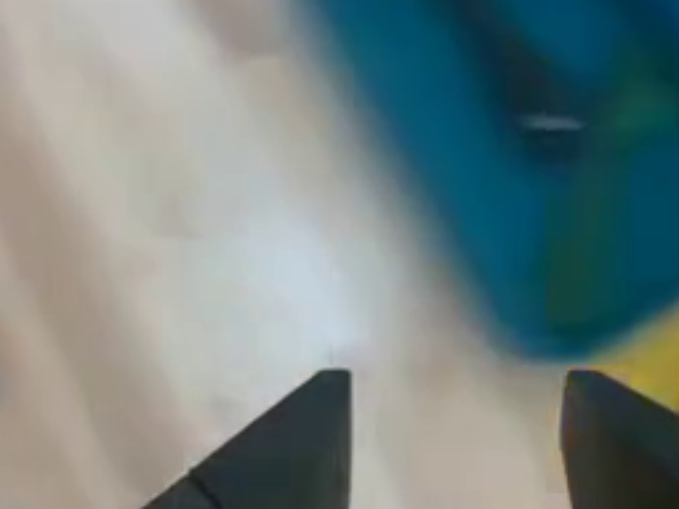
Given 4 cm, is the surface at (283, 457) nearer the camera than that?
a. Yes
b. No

b.

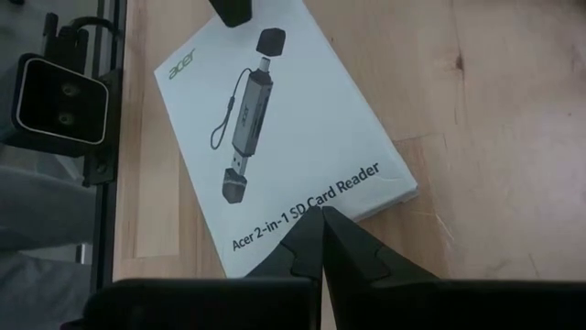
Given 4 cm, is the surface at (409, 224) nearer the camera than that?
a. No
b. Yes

a.

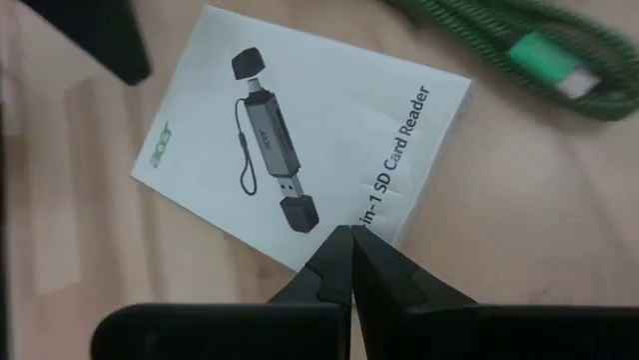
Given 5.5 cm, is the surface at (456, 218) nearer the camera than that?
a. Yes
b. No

b.

